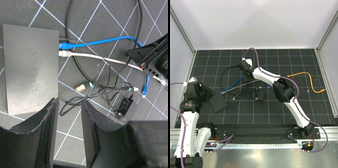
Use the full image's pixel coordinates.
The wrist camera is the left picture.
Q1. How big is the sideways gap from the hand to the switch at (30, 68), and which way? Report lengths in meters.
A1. 0.072 to the left

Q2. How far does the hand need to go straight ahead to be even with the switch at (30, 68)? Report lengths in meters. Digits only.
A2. 0.102

